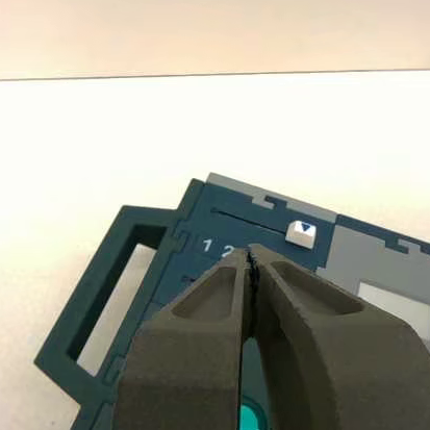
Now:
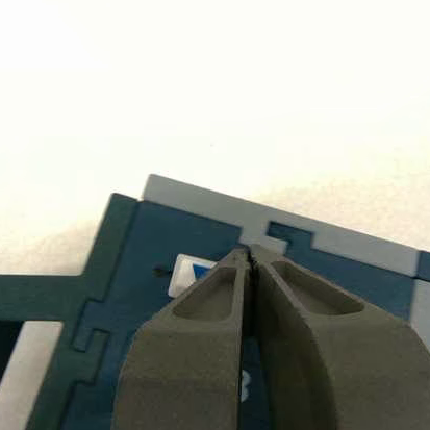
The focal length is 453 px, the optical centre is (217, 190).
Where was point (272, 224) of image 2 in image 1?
[267, 196]
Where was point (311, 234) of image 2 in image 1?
[286, 202]
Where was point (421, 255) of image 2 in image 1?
[339, 215]
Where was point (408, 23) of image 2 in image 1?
[349, 135]
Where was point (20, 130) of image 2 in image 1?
[120, 173]
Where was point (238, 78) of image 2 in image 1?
[249, 156]
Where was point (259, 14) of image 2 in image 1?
[262, 124]
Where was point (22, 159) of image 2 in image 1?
[120, 188]
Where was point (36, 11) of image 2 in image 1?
[133, 114]
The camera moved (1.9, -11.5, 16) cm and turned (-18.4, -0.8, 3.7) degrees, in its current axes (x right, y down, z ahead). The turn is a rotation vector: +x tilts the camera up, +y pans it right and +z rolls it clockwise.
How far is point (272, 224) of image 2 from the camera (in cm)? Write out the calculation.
In image 1: (267, 196)
Lens distortion: small
Corrected for the turn = (267, 196) rotated by (18.4, 0.8, -3.7) degrees = (272, 42)
Parallax in y = 42 − 224 = -182 px
Pixels from centre = 42 − 190 = -148 px
Depth = (focal length × move down − pixels from centre × move ahead) / parallax = (453 × (-11.5) − (-148) × 16) / (-182) = (-5209.5 − (-2368)) / (-182) = -2841.5 / (-182) = 15.6 cm
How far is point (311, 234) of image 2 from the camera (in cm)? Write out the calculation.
In image 1: (286, 202)
Lens distortion: small
Corrected for the turn = (286, 202) rotated by (18.4, 0.8, -3.7) degrees = (292, 47)
Parallax in y = 47 − 234 = -187 px
Pixels from centre = 47 − 190 = -143 px
Depth = (focal length × move down − pixels from centre × move ahead) / parallax = (453 × (-11.5) − (-143) × 16) / (-187) = (-5209.5 − (-2288)) / (-187) = -2921.5 / (-187) = 15.6 cm
